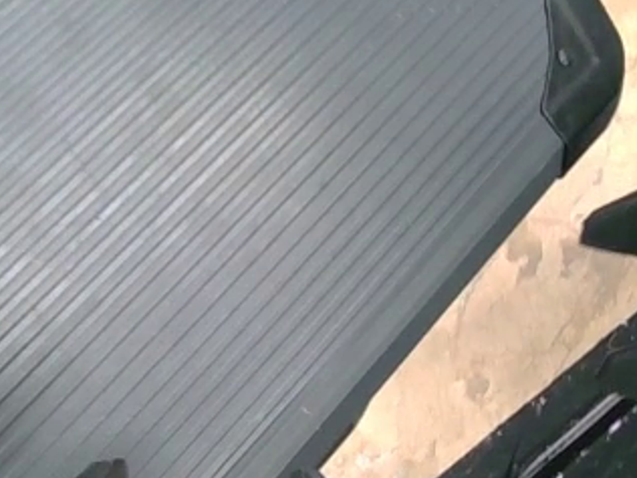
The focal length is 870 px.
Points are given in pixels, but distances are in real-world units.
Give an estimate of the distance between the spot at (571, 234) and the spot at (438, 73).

The distance is about 7.6 in.

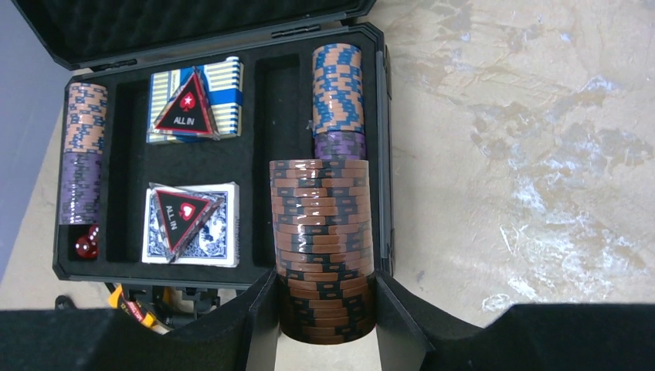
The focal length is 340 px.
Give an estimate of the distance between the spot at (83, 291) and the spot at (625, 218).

The distance is about 21.0 in.

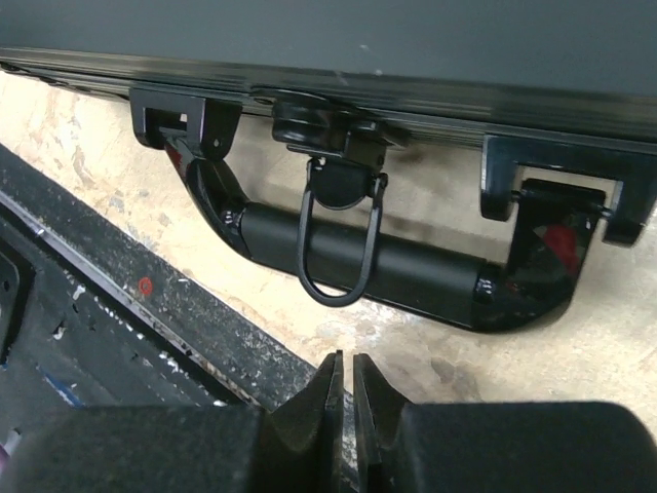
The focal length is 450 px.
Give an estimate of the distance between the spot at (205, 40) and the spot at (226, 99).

The distance is about 2.1 in.

